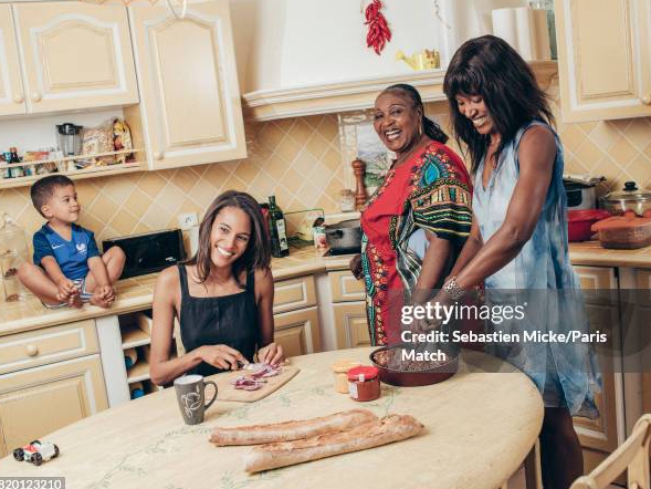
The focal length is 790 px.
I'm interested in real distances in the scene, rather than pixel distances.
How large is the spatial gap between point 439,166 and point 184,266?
2.87 feet

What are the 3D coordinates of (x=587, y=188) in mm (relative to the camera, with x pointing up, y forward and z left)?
(239, 3375, -1120)

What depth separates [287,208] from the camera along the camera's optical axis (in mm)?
4188

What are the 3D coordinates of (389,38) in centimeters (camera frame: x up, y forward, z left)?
(95, 366, -30)

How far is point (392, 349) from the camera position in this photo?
6.84 feet

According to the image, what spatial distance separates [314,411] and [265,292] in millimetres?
691

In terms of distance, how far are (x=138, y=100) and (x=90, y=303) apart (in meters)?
0.92

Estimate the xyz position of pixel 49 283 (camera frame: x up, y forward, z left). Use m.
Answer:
(-0.16, 3.14, 1.10)

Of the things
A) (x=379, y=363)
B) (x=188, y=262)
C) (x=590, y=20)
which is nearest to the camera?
(x=379, y=363)

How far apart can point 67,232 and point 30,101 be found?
0.56 m

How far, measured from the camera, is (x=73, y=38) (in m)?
3.29

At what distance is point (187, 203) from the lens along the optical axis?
3951mm

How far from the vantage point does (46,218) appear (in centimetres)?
332

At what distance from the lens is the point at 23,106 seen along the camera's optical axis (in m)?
3.24

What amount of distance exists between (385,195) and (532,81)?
0.68 m

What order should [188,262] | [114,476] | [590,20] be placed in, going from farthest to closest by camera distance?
[590,20], [188,262], [114,476]

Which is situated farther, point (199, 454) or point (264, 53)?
point (264, 53)

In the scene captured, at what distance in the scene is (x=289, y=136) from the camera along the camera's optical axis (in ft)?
13.6

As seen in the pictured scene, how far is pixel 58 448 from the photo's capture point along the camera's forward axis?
70.4 inches

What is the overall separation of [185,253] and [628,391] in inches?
82.8

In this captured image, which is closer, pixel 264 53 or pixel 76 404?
pixel 76 404

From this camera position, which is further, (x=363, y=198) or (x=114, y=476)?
(x=363, y=198)

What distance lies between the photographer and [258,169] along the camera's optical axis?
4.12 metres
